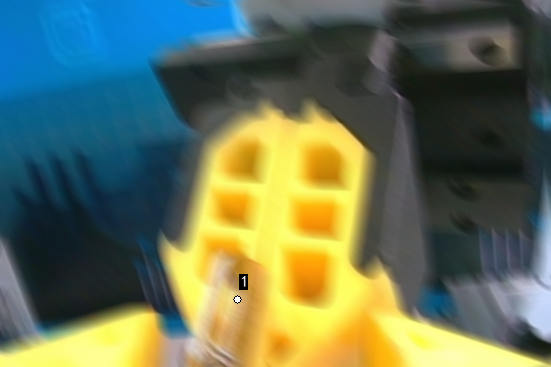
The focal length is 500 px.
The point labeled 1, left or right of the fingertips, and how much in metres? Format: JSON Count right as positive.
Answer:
{"right_m": -0.004}
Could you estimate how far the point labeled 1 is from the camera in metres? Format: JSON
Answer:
{"estimate_m": 0.091}
